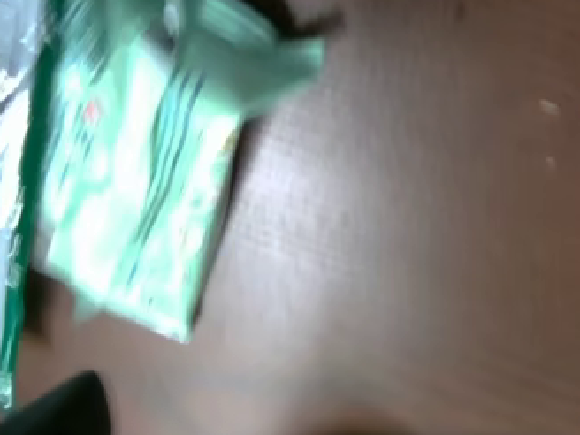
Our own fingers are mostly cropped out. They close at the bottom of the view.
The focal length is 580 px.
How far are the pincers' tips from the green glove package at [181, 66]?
The fingertips are 9.3 centimetres from the green glove package at [181, 66].
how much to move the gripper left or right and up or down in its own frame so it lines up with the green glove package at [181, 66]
The alignment correction needed for the green glove package at [181, 66] in the end effector's frame is 4.1 centimetres left and 4.3 centimetres up.
